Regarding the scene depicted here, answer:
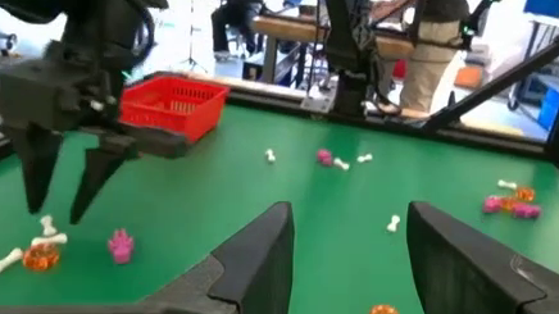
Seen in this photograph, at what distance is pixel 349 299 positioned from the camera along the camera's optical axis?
1.086ft

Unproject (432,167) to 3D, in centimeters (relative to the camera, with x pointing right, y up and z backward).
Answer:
(22.9, -1.5, -60.4)

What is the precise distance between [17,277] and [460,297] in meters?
0.334

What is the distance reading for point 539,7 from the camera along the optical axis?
3193 mm

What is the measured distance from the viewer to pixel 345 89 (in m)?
0.712

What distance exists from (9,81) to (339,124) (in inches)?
20.33

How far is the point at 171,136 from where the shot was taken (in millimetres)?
338

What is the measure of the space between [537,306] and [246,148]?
53.9cm

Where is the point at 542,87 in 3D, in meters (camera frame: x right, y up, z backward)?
(2.317, 0.608, -3.458)

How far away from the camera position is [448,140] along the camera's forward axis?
69.9 centimetres

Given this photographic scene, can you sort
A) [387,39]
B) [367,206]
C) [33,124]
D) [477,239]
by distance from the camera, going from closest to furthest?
[477,239] → [33,124] → [367,206] → [387,39]

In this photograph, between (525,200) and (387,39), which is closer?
(525,200)

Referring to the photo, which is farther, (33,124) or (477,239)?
(33,124)

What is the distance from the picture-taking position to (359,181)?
20.83 inches

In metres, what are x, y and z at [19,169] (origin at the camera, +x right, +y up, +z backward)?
(-0.272, -0.013, -0.457)

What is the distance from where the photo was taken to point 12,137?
336mm

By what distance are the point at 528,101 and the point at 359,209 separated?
3.810 metres

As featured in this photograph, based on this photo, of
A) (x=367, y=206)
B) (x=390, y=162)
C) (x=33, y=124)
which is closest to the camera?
(x=33, y=124)

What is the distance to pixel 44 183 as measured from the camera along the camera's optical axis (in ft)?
1.181

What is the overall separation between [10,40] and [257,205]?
371.5 centimetres

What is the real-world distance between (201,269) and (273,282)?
0.051 feet

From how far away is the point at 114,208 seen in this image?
412 millimetres

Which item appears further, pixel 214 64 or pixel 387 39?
pixel 214 64
